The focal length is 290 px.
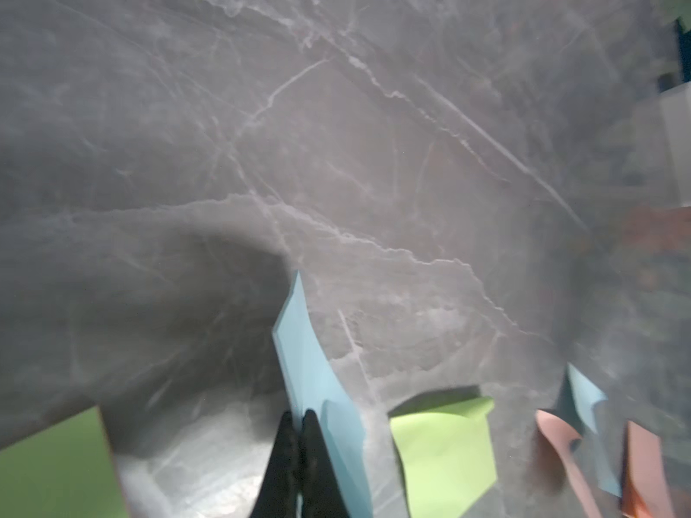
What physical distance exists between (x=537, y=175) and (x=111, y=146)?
0.935 feet

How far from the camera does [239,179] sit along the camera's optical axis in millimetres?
118

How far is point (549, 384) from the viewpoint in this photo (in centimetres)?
24.3

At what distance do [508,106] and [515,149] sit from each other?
31 mm

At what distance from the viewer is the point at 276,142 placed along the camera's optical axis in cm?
12.9

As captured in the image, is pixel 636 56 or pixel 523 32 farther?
pixel 636 56

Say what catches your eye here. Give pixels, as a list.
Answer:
- curled light-blue page [307, 358]

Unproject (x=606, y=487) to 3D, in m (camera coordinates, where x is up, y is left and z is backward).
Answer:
(-0.183, -0.220, -0.282)

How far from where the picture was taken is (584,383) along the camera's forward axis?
0.895 feet

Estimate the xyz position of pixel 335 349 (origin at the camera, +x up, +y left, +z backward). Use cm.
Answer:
(-4.0, 0.6, -13.9)

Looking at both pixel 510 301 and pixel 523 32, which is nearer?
pixel 510 301

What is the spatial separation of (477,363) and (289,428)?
155mm

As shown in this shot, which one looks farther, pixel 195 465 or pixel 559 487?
pixel 559 487

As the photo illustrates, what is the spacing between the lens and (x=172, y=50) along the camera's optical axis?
0.106 m

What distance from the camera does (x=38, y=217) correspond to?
8.0 centimetres

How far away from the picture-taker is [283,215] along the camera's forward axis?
0.128 m

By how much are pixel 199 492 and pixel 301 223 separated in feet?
0.354

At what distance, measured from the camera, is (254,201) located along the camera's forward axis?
121 millimetres
